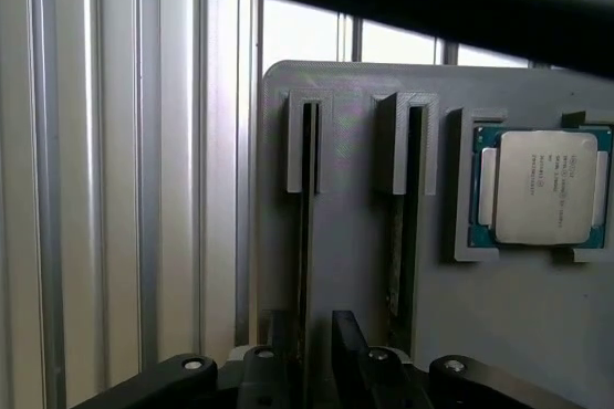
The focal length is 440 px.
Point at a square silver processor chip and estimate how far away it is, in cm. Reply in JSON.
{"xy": [547, 166], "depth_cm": 16.0}
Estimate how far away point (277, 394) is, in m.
0.092
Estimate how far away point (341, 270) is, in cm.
17.5
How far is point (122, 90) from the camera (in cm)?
17.5
